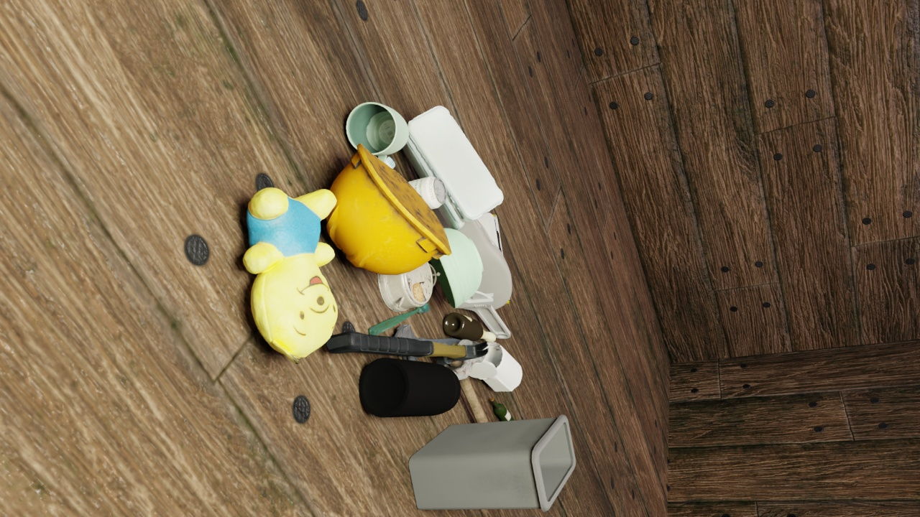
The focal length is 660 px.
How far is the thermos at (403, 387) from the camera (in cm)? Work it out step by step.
Edge pixels: (358, 387), (460, 387)
Actual size across the view ≈ 16.1 cm
Size in pixels = 460 − 358 = 102 px
Depth = focal length × actual size / size in pixels = 660 × 16.1 / 102 = 104.2 cm
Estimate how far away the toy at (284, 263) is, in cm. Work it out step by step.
Edge pixels: (291, 197), (293, 361)
Actual size across the view ≈ 20.4 cm
Size in pixels = √((293 − 291)² + (361 − 197)²) = 164 px
Depth = focal length × actual size / size in pixels = 660 × 20.4 / 164 = 82.1 cm
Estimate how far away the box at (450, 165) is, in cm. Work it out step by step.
Edge pixels: (416, 116), (483, 215)
Actual size across the view ≈ 21.6 cm
Size in pixels = √((483 − 416)² + (215 − 116)²) = 120 px
Depth = focal length × actual size / size in pixels = 660 × 21.6 / 120 = 118.8 cm
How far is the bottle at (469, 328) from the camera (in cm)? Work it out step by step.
Edge pixels: (442, 324), (496, 336)
Actual size across the view ≈ 11.0 cm
Size in pixels = √((496 − 442)² + (336 − 324)²) = 55 px
Depth = focal length × actual size / size in pixels = 660 × 11.0 / 55 = 132.0 cm
